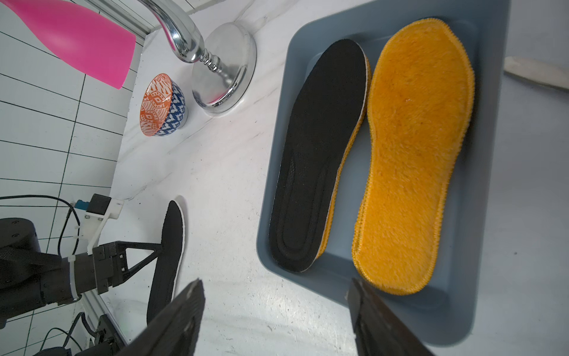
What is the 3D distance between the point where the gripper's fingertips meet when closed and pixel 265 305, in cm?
19.9

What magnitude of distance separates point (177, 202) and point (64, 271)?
0.175 meters

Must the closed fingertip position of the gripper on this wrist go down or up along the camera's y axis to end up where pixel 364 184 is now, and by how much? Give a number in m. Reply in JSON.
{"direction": "up", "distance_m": 0.044}

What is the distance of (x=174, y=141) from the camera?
1.430 ft

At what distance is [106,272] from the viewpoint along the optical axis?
0.296 metres

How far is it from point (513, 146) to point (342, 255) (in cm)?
16.9

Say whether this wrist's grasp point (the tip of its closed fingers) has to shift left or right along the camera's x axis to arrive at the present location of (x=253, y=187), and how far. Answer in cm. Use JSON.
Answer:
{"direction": "left", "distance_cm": 3.6}

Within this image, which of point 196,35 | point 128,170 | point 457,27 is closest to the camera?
point 457,27

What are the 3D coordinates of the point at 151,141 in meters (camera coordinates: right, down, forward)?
(-0.311, -0.086, 0.497)

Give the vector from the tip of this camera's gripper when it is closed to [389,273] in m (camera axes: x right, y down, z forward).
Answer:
(0.102, 0.029, 0.085)

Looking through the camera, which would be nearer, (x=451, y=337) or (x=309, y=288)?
(x=451, y=337)

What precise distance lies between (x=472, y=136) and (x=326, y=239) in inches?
6.17

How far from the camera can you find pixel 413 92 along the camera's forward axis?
18.5 centimetres

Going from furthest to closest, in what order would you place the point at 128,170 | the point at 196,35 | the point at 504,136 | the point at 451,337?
the point at 128,170, the point at 196,35, the point at 504,136, the point at 451,337

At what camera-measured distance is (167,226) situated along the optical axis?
0.397m

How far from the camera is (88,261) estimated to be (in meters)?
0.293

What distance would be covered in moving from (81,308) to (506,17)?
3.219ft

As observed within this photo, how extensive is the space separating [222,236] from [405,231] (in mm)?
253

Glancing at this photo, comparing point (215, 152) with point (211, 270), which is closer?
point (211, 270)

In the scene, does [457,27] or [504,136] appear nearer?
[504,136]

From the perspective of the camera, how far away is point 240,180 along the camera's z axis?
316 millimetres

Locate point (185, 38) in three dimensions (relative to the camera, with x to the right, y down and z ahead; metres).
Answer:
(-0.135, -0.193, 0.295)

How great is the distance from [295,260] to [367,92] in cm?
18.3

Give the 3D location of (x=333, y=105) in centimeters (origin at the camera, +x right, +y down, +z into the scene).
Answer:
(6.2, -7.4, 21.8)

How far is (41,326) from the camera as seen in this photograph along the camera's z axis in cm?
56.4

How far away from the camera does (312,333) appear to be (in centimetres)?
22.6

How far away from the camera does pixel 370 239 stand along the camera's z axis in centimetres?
18.9
